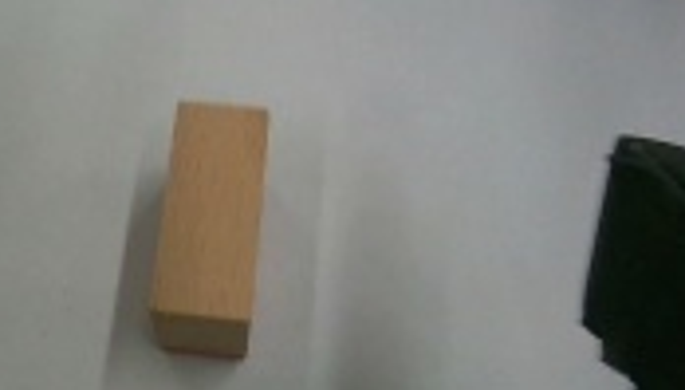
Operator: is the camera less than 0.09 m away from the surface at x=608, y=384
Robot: No
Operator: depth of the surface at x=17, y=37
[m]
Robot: 0.163 m
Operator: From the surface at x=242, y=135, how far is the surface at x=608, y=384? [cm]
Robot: 7.3 cm
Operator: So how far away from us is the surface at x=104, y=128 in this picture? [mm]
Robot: 158 mm
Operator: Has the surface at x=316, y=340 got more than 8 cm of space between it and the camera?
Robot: Yes
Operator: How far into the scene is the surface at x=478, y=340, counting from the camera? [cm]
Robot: 15.2 cm
